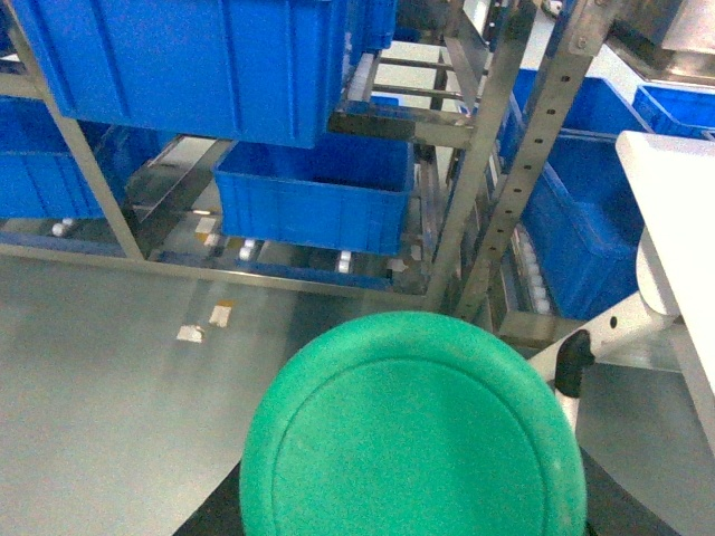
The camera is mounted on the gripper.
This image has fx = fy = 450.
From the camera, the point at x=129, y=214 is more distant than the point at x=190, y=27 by 447mm.
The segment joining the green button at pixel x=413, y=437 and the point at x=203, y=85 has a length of 524mm.
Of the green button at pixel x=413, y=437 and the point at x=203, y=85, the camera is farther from the point at x=203, y=85.
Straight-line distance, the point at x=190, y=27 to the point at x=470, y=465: 521mm.
